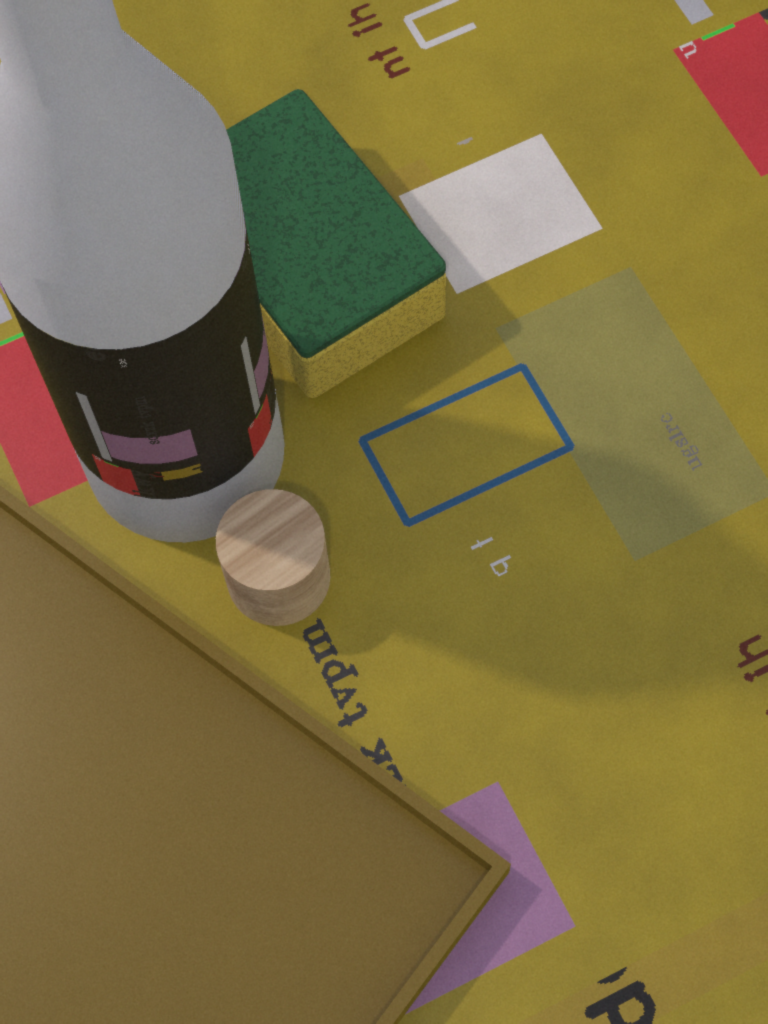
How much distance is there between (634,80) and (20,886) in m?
0.404

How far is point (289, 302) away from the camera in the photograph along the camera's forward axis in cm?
65.3

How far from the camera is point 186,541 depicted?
65.9 centimetres

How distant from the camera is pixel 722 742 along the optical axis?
0.624 meters

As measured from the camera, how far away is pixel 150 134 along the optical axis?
1.533 ft

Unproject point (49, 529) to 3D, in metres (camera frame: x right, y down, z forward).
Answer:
(-0.122, 0.006, 0.647)

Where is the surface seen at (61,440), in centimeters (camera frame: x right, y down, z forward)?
(-12.3, -2.7, 67.7)

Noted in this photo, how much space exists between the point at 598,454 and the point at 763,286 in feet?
0.325

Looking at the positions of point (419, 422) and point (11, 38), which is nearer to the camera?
point (11, 38)

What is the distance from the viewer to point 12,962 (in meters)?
0.597

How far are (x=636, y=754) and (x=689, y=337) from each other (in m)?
0.169

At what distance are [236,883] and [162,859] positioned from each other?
0.089 feet

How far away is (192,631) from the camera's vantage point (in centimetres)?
63.0

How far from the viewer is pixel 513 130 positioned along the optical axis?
2.387ft

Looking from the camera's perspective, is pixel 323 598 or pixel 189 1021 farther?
pixel 323 598

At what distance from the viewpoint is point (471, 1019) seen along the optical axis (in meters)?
0.589

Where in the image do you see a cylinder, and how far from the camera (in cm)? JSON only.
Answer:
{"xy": [274, 557], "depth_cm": 61.6}

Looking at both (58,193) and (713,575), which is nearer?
(58,193)
